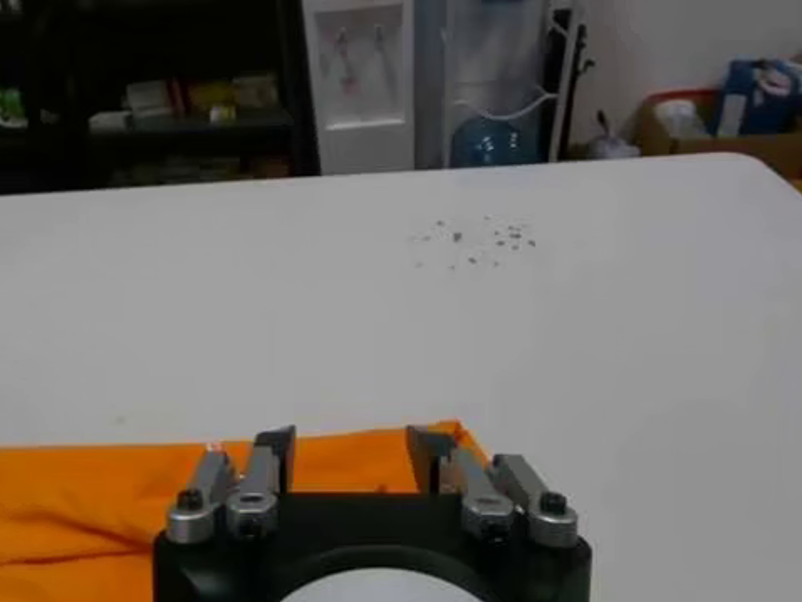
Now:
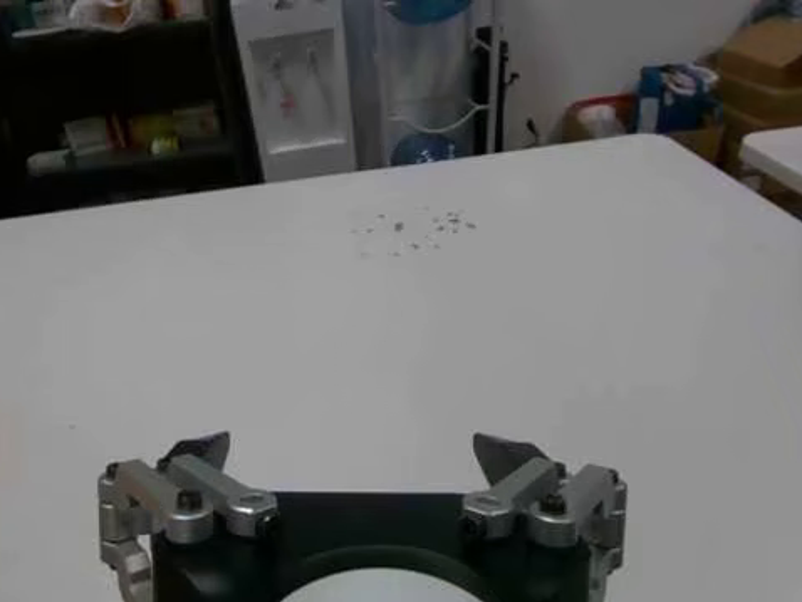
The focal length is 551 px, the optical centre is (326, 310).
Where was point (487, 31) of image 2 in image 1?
[566, 13]
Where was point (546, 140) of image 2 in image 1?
[616, 134]
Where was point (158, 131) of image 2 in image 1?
[217, 98]
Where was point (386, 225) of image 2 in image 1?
[445, 234]
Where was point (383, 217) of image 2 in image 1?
[442, 224]
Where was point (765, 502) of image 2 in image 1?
out of view
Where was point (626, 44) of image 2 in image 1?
[717, 35]
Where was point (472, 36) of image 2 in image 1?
[549, 18]
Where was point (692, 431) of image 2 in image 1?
[755, 499]
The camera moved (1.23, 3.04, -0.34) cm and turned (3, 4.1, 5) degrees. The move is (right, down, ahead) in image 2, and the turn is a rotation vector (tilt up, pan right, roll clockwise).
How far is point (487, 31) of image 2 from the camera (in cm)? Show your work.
Match in image 1: (566, 13)
Lens distortion: small
With the camera's turn undone = (566, 13) rotated by (-3, -4.1, -5) degrees = (491, 39)
Disparity in y = 39 − 31 = 8 px, too small to triangulate
Depth ≈ 176.5 cm
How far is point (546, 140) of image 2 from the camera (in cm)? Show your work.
Match in image 1: (616, 134)
Lens distortion: small
With the camera's turn undone = (616, 134) rotated by (-3, -4.1, -5) degrees = (549, 149)
Disparity in y = 149 − 140 = 9 px, too small to triangulate
Depth ≈ 209.7 cm
